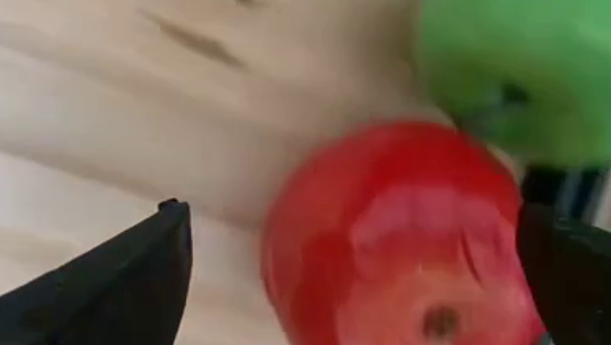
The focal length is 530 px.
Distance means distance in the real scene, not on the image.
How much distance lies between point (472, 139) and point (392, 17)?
57 millimetres

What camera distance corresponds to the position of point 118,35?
161 mm

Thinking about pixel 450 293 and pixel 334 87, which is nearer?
pixel 450 293

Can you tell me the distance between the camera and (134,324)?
80 millimetres

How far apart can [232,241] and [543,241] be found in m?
0.108

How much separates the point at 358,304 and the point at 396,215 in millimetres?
24

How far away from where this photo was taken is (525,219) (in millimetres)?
105

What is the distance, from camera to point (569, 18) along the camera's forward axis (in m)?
0.128

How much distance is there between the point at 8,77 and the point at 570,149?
0.164 metres

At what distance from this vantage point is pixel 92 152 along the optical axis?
16.4 cm

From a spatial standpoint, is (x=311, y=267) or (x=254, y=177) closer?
(x=311, y=267)

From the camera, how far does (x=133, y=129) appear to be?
0.166 metres

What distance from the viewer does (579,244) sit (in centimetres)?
8.6

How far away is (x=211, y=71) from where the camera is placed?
0.559ft

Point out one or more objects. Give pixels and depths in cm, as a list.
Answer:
- green apple (570, 17): 12.8 cm
- red apple (399, 267): 13.0 cm

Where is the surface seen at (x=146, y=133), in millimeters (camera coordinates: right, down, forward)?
(-50, -13, 168)

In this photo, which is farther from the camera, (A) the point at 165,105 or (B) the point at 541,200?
(B) the point at 541,200

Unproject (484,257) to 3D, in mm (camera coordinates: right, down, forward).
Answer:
(45, 21, 135)
